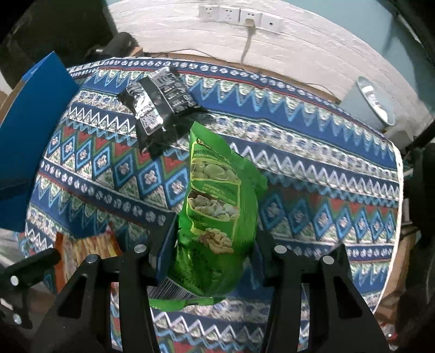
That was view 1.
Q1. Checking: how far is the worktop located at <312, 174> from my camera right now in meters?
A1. 0.179

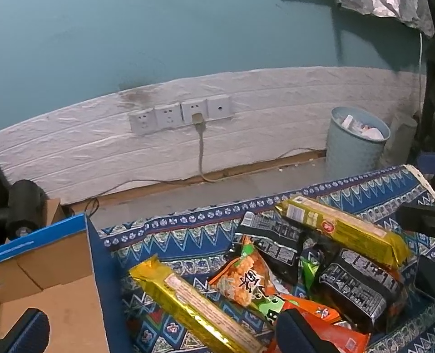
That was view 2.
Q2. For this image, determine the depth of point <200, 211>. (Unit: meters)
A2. 0.429

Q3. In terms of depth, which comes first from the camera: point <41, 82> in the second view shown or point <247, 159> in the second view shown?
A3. point <41, 82> in the second view shown

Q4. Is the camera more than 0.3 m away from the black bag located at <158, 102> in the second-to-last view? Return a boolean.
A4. False

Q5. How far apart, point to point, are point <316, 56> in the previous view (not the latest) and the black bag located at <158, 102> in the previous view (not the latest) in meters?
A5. 0.733

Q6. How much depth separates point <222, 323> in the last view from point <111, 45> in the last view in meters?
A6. 0.429

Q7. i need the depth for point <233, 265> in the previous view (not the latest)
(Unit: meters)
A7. 0.084

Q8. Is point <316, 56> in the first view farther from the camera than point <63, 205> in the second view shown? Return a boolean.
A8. False

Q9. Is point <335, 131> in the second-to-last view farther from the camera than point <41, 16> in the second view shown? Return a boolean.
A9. False

